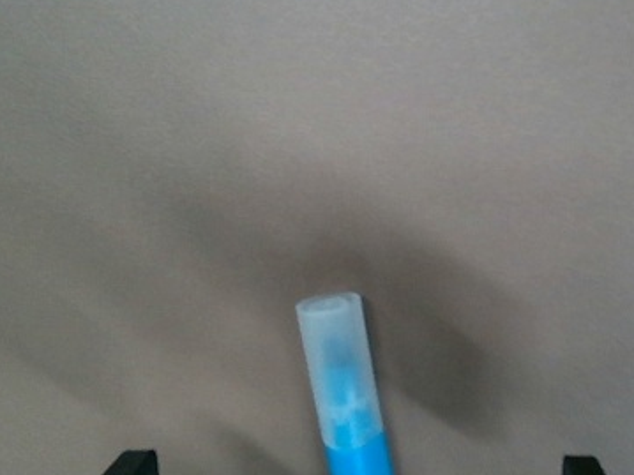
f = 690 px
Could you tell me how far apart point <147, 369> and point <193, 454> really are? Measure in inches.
The direct distance between point <147, 369> and point <193, 454> works out to 1.0 inches.
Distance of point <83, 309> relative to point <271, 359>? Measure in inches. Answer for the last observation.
A string stretched from point <271, 359> to point <83, 309> would measure 2.0 inches.
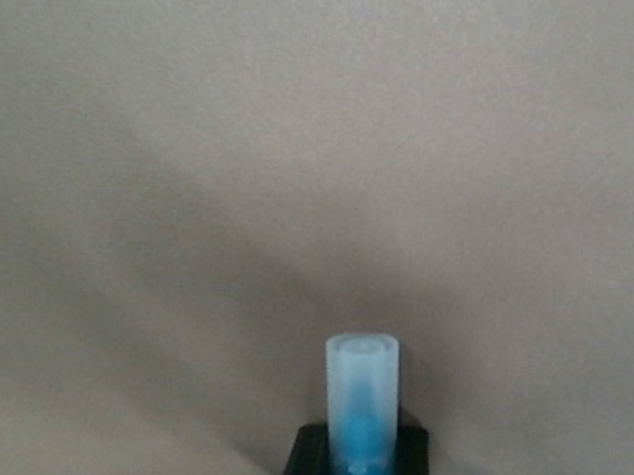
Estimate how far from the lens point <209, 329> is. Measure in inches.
In this image, the depth of point <209, 329> is roughly 6.4 inches.
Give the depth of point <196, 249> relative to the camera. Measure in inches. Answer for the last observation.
The scene depth at point <196, 249> is 6.3 inches.
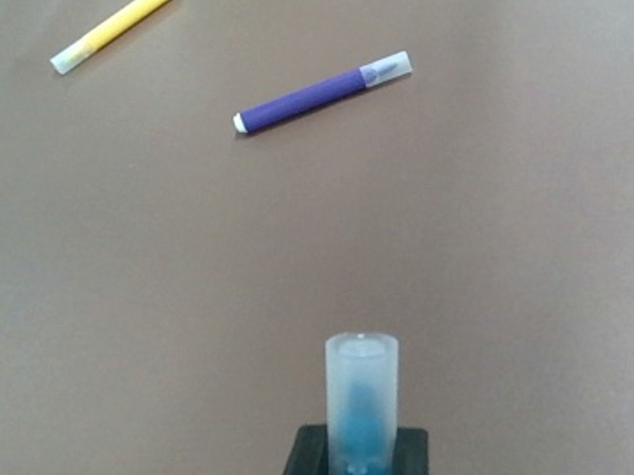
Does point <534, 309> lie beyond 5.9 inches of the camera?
yes
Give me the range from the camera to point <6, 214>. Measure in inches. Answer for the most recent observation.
Point <6, 214> lies at roughly 20.9 inches from the camera.
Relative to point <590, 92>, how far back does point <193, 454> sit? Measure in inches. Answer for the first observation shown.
The range offset of point <193, 454> beyond point <590, 92> is 1.6 inches.
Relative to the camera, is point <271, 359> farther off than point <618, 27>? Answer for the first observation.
yes
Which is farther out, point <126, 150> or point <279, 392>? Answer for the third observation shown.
Seen from the camera, of point <126, 150> and point <279, 392> the further one is point <126, 150>.
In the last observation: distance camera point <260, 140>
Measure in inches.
The estimated depth of point <260, 140> from the camera is 19.3 inches.
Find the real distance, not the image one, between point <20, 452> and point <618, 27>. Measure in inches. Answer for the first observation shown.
Measured point to point, point <20, 452> and point <618, 27> are 7.4 inches apart.
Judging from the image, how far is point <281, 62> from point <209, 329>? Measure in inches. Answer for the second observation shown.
Measured in 3D, the distance from point <281, 62> to point <209, 329> is 2.5 inches.
